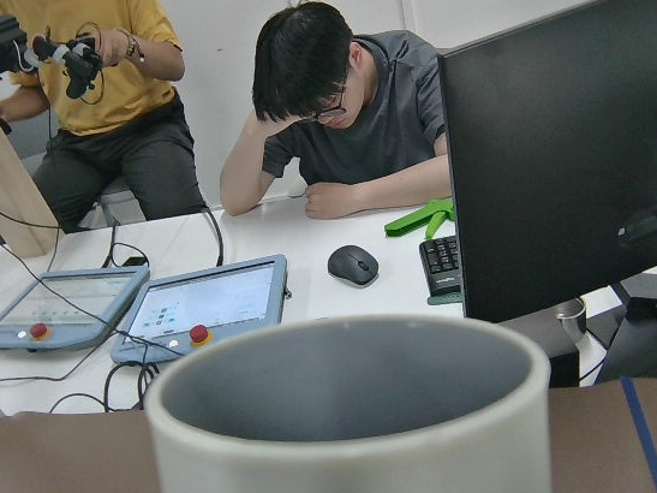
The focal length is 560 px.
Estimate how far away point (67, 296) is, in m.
1.142
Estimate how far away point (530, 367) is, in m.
0.118
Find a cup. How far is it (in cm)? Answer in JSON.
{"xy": [387, 426], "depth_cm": 15.2}
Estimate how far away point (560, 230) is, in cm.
56.6
